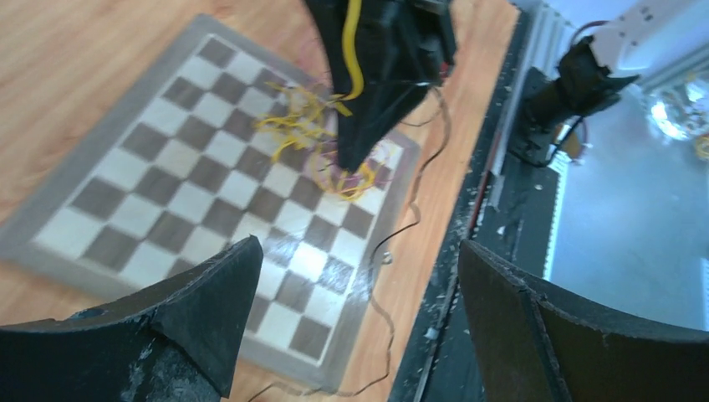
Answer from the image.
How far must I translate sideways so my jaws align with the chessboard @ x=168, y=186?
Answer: Left 166 millimetres
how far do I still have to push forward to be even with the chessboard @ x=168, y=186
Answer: 127 millimetres
